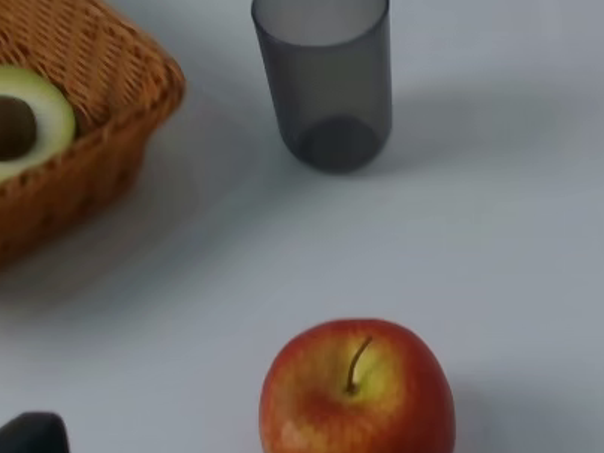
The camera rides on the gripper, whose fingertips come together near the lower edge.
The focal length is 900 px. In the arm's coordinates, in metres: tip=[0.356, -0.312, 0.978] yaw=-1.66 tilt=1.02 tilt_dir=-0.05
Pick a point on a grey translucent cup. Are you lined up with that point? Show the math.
Grey translucent cup: at (322, 12)
Where the gripper would land if lowered vertically: below the picture
Error right in the picture ≈ -0.057 m
Error up in the picture ≈ 0.332 m
Picture right, in the arm's axes = (cos(yaw), sin(yaw)) = (cos(-1.66), sin(-1.66)) = (-0.089, -0.996)
Picture up, in the arm's axes = (-sin(yaw), cos(yaw)) = (0.996, -0.089)
Move = error right · picture right + error up · picture up = -0.057 · (-0.089, -0.996) + 0.332 · (0.996, -0.089) = (0.336, 0.027) m
New position = tip + move = (0.356, -0.312) + (0.336, 0.027) = (0.692, -0.285) m
Length of the move = √(0.336² + 0.027²) = 0.337 m
Lined up (within 0.02 m)? 0.337 ≥ 0.02, so no
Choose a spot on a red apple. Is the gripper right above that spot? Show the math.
Red apple: at (358, 417)
Where the gripper would land if lowered vertically: below the picture
Error right in the picture ≈ -0.030 m
Error up in the picture ≈ 0.088 m
Picture right, in the arm's axes = (cos(yaw), sin(yaw)) = (cos(-1.66), sin(-1.66)) = (-0.089, -0.996)
Picture up, in the arm's axes = (-sin(yaw), cos(yaw)) = (0.996, -0.089)
Move = error right · picture right + error up · picture up = -0.030 · (-0.089, -0.996) + 0.088 · (0.996, -0.089) = (0.090, 0.022) m
New position = tip + move = (0.356, -0.312) + (0.090, 0.022) = (0.446, -0.290) m
Length of the move = √(0.090² + 0.022²) = 0.093 m
Lined up (within 0.02 m)? 0.093 ≥ 0.02, so no
